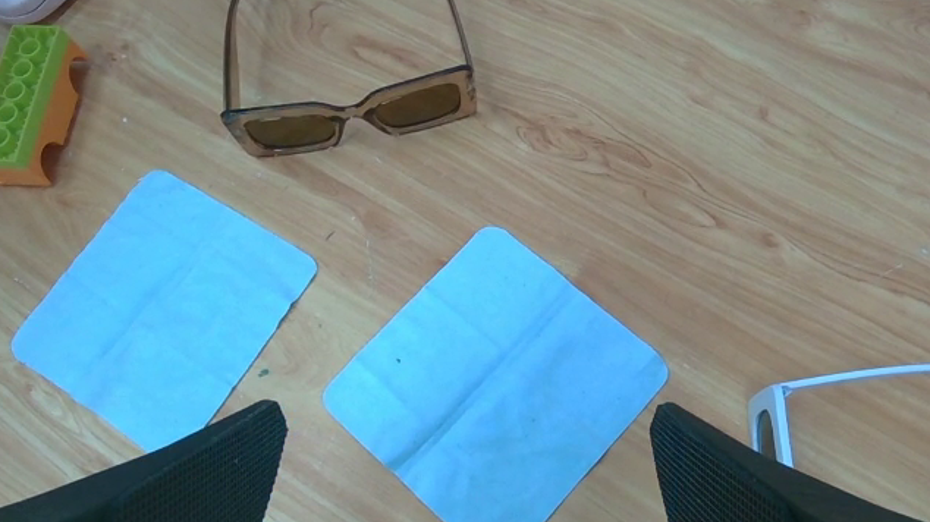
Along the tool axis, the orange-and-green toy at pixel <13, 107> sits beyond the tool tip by 0.262 m.
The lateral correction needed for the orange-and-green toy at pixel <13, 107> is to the left.
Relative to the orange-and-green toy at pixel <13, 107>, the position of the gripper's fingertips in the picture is lower.
